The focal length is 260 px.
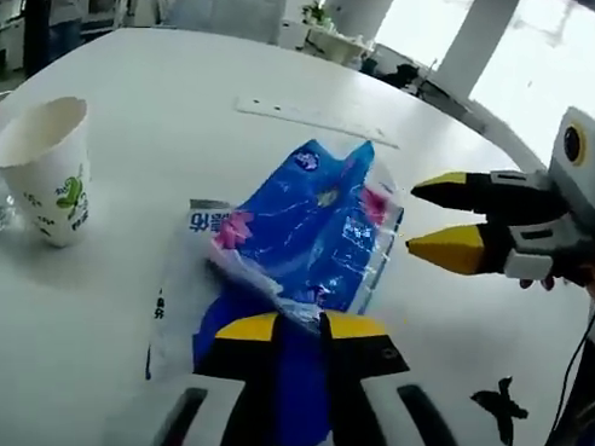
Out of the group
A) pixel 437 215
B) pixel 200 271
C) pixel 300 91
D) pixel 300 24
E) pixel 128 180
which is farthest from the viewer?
pixel 300 24

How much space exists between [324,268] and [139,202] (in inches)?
5.77

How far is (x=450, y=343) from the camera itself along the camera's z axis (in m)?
0.181

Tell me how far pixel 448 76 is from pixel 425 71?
0.361m

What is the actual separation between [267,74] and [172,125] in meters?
0.302

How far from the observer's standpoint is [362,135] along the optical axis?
0.392m

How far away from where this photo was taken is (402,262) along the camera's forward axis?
0.745ft

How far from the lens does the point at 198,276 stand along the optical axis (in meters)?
0.145

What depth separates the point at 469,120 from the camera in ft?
5.990

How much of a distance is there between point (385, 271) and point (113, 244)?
216 mm

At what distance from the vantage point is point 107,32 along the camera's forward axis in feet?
4.650

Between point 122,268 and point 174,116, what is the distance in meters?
0.202

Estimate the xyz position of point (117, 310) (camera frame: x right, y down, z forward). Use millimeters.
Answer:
(-106, 54, 118)

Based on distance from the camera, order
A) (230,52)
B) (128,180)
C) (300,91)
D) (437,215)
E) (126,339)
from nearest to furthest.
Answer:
(126,339)
(128,180)
(437,215)
(300,91)
(230,52)

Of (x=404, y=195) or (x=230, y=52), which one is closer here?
(x=404, y=195)

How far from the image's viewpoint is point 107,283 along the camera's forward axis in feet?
0.409

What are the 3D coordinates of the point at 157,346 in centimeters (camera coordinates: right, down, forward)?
(-7.6, 6.9, 11.4)

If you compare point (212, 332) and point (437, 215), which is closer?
point (212, 332)

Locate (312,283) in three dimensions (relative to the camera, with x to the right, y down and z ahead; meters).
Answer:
(0.008, 0.033, 0.137)

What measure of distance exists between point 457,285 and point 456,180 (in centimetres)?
12.9

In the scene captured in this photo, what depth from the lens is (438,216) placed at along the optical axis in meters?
0.311

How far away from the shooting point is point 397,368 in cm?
6.8

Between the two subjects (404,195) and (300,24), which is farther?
(300,24)
